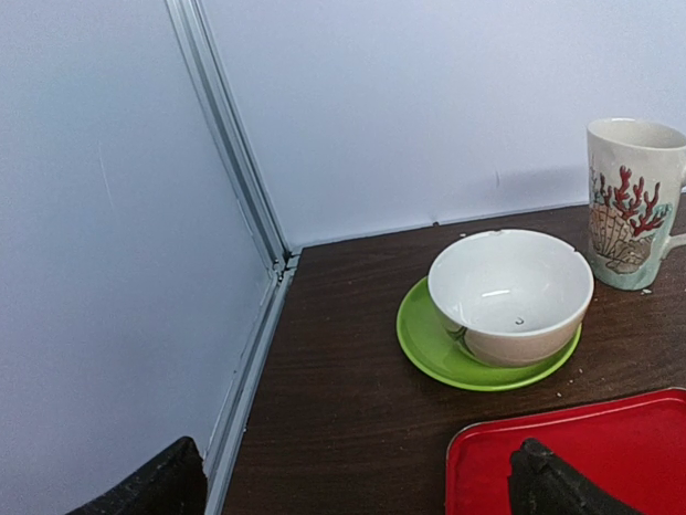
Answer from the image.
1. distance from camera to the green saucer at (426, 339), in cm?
~28.4 cm.
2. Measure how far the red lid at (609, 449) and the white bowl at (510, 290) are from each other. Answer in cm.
~14.9 cm.
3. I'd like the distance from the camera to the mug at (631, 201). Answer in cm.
~22.7 cm.
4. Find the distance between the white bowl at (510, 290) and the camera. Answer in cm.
~28.3 cm.
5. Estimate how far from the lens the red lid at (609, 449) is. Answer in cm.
~16.9 cm.
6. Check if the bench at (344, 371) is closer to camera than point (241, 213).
Yes.
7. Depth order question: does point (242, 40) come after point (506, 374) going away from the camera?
Yes.
